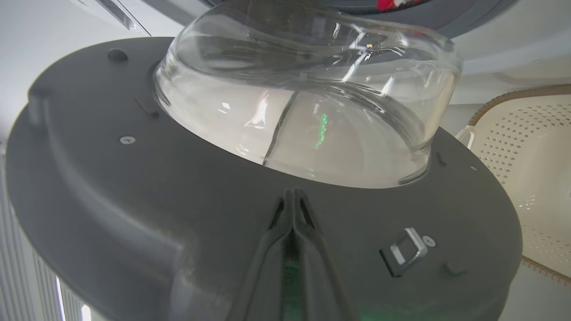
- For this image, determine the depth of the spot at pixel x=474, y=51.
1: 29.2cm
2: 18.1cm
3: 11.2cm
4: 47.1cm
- 1: 29.2cm
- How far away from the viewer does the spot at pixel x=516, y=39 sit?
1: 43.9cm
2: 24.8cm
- 2: 24.8cm
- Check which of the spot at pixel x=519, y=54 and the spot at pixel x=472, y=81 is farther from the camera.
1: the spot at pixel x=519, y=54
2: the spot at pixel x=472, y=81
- 2: the spot at pixel x=472, y=81
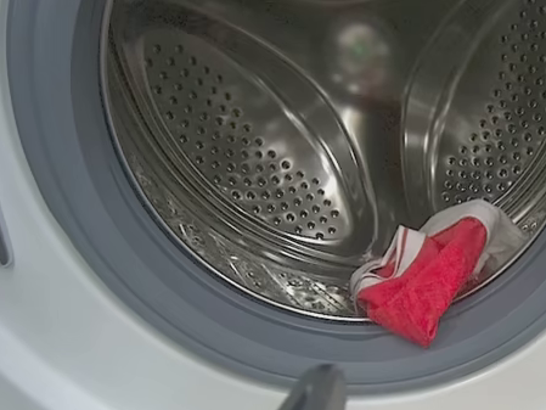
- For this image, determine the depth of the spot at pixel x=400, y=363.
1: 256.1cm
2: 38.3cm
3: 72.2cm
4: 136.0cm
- 2: 38.3cm
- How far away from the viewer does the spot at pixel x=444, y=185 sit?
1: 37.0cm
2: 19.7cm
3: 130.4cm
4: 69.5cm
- 4: 69.5cm
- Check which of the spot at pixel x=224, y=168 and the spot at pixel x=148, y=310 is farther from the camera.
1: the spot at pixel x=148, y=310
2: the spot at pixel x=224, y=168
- 2: the spot at pixel x=224, y=168
